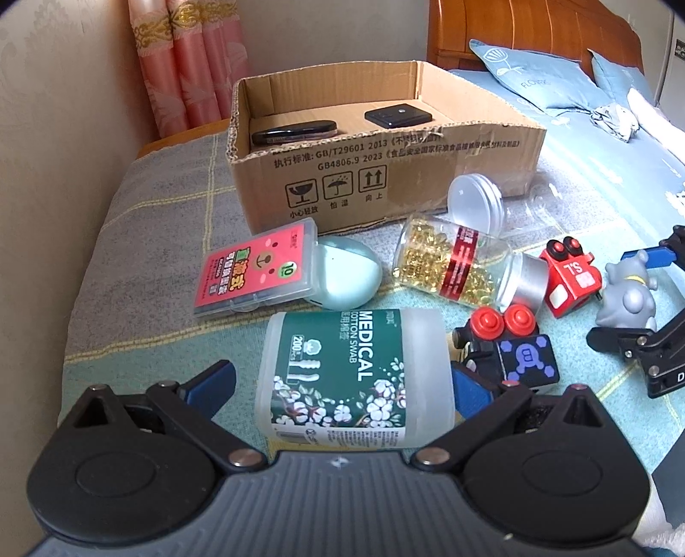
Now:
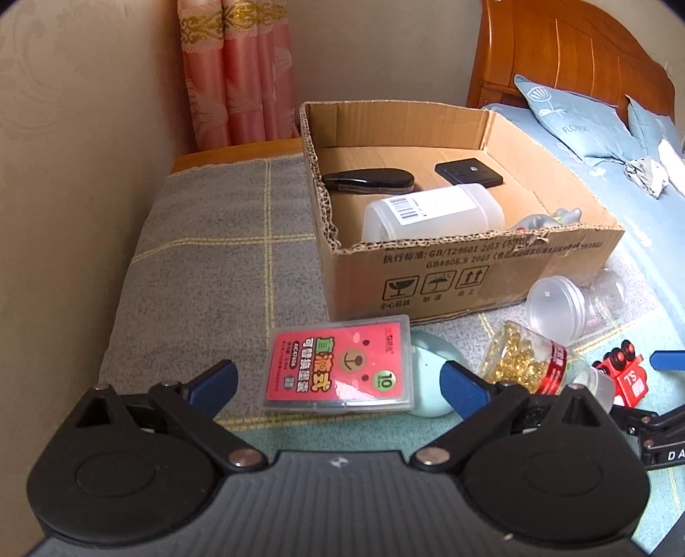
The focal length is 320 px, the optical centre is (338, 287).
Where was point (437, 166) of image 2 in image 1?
[366, 114]
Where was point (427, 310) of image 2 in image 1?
[338, 218]
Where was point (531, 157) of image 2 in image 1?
[456, 92]
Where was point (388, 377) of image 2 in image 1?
[290, 266]
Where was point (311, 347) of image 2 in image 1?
[232, 259]
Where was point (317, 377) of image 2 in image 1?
[234, 279]
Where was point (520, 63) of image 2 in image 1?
[473, 27]
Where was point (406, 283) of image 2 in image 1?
[306, 188]
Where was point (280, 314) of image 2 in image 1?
[215, 244]
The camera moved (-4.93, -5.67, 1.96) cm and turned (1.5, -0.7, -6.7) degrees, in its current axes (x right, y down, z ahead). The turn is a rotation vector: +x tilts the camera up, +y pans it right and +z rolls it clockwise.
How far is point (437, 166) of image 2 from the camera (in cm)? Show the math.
In image 1: (366, 114)
Lens distortion: too large to triangulate
Depth by eye ≈ 31.9 cm
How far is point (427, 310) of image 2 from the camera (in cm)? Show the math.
In image 1: (338, 218)
Lens distortion: small
With the camera's turn undone = (338, 218) rotated by (-1.5, 0.7, 6.7) degrees = (349, 227)
Parallax in y = 227 - 310 = -83 px
Pixels from centre = 227 - 287 = -60 px
Depth = (focal length × move down - pixels from centre × move ahead) / parallax = (320 × (-5.67) - (-60) × 1.96) / (-83) = (-1814.4 - (-117.6)) / (-83) = -1696.8 / (-83) = 20.4 cm
